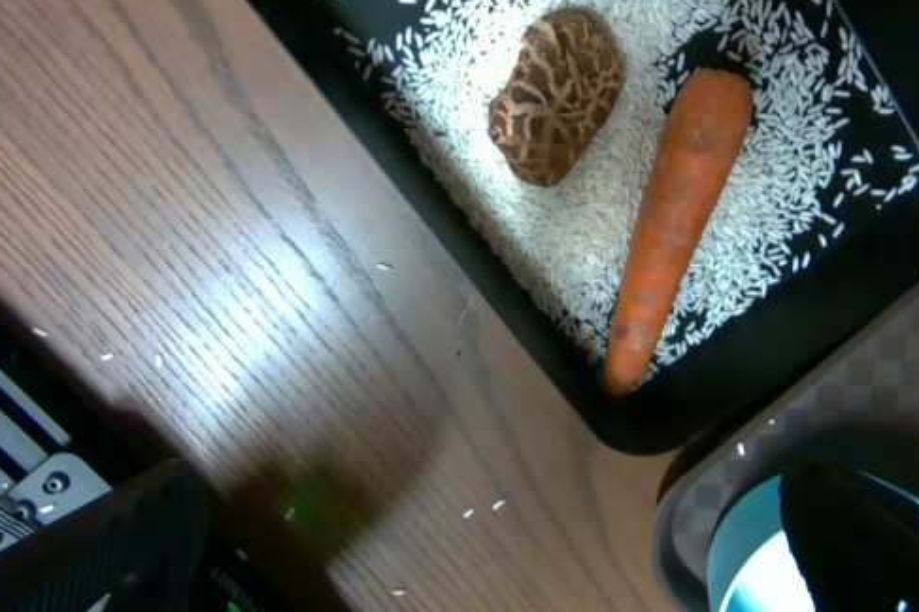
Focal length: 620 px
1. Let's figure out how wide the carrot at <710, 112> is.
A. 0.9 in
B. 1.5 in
A
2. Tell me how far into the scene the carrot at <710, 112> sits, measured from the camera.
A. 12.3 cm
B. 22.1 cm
B
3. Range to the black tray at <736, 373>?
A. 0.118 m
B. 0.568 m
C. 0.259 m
C
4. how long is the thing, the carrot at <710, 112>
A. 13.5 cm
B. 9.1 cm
A
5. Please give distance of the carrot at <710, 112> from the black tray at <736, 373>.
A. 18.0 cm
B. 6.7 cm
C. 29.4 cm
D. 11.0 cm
D
